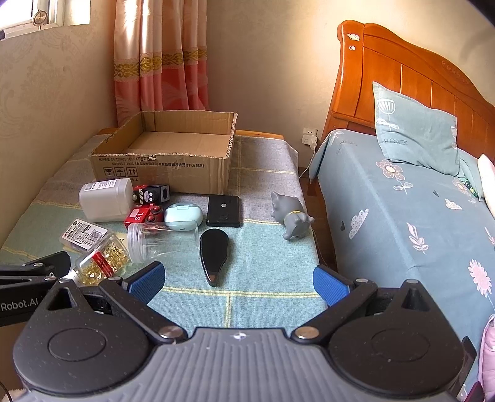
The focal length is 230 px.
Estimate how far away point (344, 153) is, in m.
0.893
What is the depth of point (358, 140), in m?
0.962
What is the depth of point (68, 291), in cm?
6.9
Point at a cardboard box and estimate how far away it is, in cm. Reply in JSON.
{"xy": [189, 164], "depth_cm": 34.8}
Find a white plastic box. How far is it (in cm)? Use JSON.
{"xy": [105, 201], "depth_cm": 30.1}
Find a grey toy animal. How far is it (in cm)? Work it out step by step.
Position in the image: (287, 210)
Edge pixels: (270, 193), (303, 234)
Span in the image = sqrt((303 - 270)^2 + (234 - 193)^2) = 53 px
Real span ≈ 8.2 cm
Distance = focal length * real span / span in the image = 230 * 8.2 / 53 = 35.6 cm
